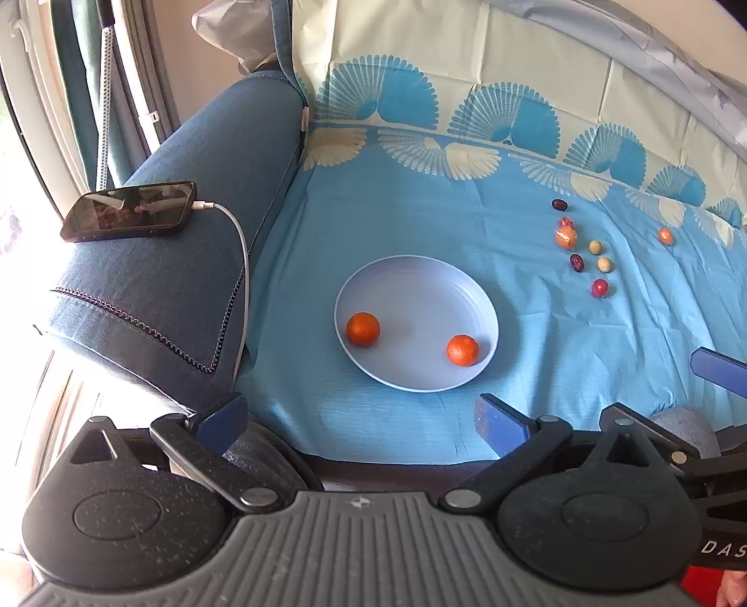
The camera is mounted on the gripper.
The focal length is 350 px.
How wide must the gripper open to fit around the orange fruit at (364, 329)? 38 millimetres.
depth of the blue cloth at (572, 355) 398 millimetres.
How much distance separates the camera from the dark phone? 298 millimetres.
